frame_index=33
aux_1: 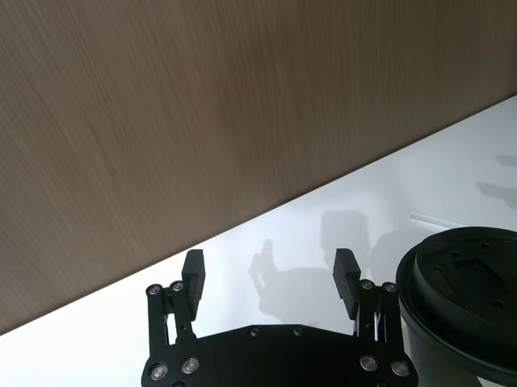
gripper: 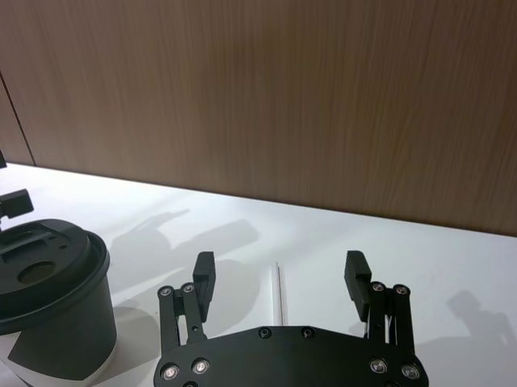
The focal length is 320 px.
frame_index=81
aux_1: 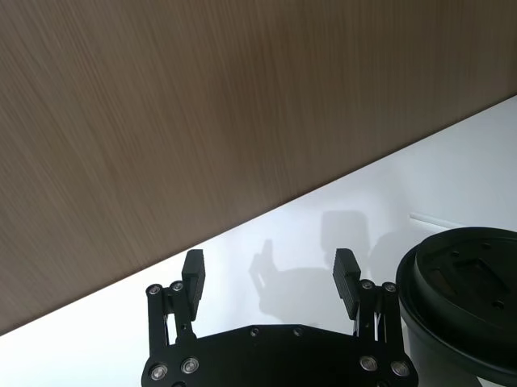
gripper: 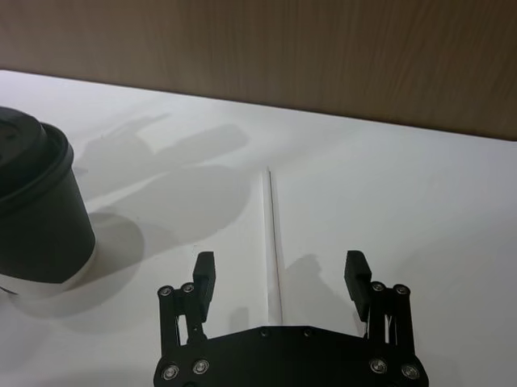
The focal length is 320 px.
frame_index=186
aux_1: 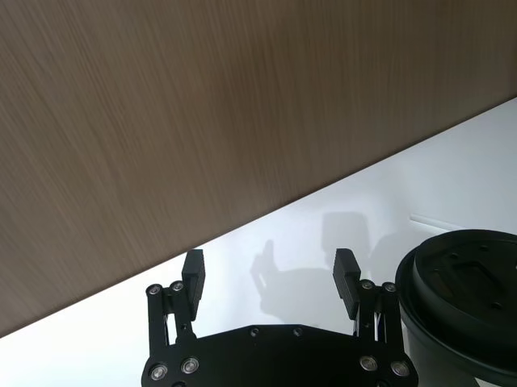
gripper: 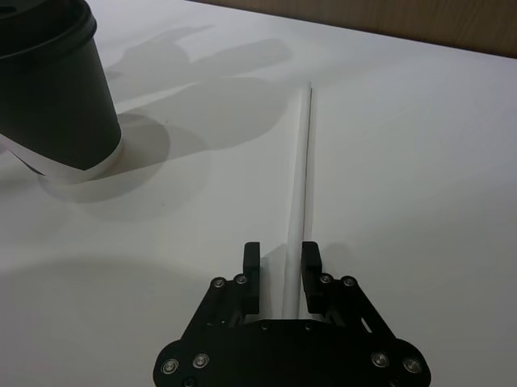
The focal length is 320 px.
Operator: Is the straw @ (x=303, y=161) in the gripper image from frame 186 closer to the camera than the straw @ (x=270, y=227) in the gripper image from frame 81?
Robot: yes
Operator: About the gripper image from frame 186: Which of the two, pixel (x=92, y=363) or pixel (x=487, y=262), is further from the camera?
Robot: pixel (x=487, y=262)
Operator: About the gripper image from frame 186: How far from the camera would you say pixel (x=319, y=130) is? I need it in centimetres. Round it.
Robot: 25 centimeters
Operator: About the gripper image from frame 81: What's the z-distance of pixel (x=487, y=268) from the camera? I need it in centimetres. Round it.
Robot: 24 centimeters
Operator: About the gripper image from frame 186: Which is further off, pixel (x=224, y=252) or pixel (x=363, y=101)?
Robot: pixel (x=363, y=101)
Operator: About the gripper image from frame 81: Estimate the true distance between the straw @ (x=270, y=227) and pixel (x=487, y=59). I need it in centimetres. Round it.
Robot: 28 centimeters
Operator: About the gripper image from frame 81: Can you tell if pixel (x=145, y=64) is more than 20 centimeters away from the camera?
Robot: yes
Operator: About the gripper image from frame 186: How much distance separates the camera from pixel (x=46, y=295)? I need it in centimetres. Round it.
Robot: 17 centimeters
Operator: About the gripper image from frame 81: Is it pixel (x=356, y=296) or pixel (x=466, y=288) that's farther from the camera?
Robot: pixel (x=466, y=288)
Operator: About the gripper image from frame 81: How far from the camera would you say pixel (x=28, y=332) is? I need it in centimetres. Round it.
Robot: 20 centimeters
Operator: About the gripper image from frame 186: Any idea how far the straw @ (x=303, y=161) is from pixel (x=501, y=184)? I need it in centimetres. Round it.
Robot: 14 centimeters
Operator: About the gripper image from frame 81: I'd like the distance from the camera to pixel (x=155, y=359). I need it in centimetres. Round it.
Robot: 19 centimeters
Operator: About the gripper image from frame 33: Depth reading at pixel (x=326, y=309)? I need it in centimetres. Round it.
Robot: 30 centimeters
